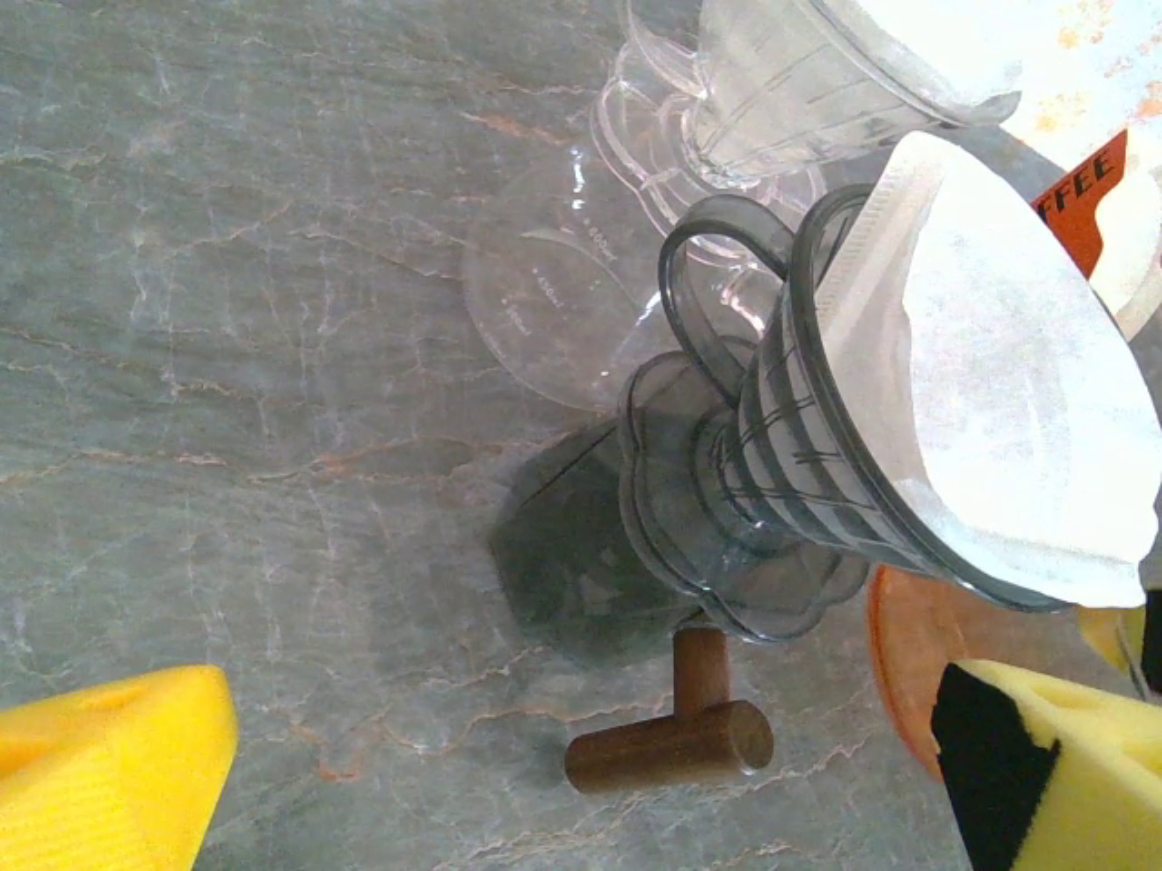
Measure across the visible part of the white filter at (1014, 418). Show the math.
Physical size: about 9.3 cm
Opposite edges: (867, 210), (1142, 599)
Size in the image = sqrt((1142 - 867)^2 + (599 - 210)^2) = 476 px
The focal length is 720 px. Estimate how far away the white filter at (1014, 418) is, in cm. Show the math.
Depth = focal length * physical size / size in the image = 720 * 9.3 / 476 = 14.1 cm
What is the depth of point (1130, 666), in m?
0.268
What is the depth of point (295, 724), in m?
0.222
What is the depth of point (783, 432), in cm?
15.0
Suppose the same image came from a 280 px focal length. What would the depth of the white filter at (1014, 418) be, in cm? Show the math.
Depth = focal length * physical size / size in the image = 280 * 9.3 / 476 = 5.5 cm
